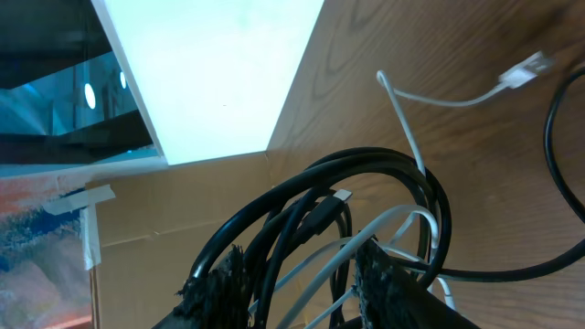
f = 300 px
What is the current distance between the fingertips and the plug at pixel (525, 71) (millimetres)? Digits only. 239
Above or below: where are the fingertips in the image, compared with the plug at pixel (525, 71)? below
